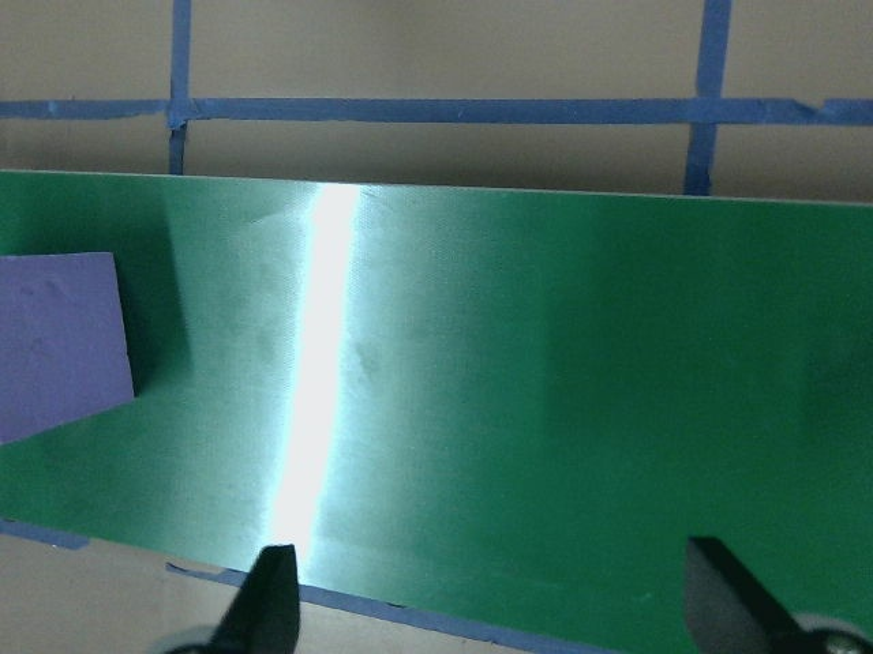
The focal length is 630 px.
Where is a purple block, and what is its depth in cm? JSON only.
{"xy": [55, 349], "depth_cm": 22.3}
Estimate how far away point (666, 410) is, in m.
0.199
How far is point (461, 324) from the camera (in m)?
0.214
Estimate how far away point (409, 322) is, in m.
0.219
